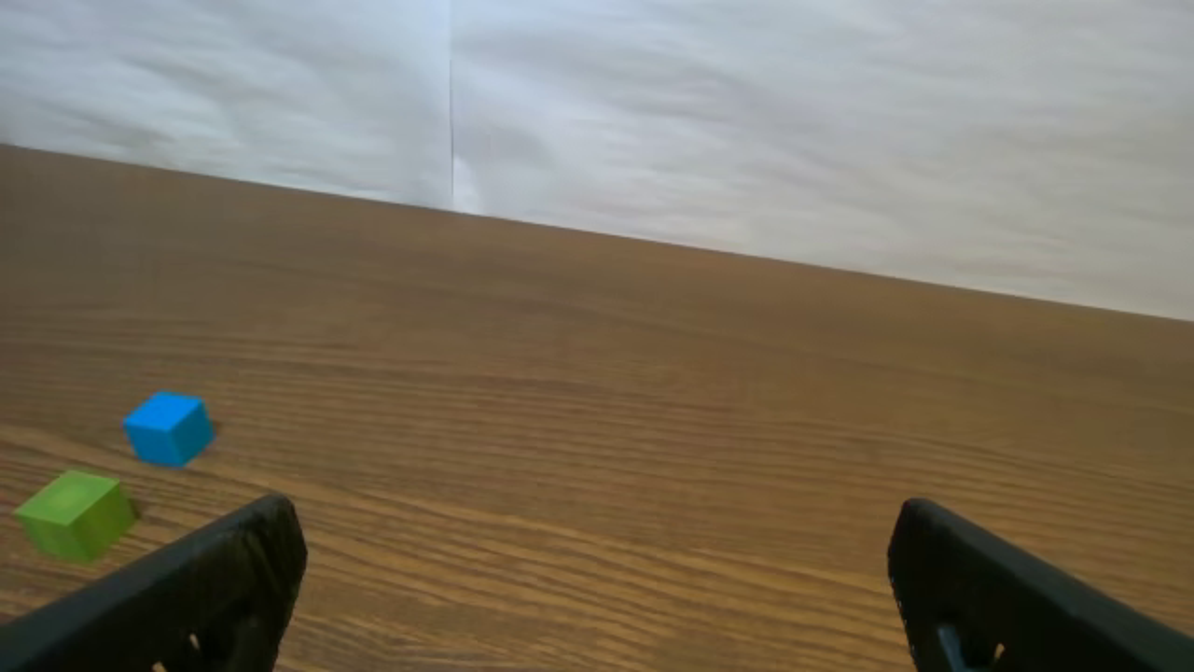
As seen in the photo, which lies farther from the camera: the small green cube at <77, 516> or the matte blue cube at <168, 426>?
the matte blue cube
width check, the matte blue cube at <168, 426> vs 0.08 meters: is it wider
nope
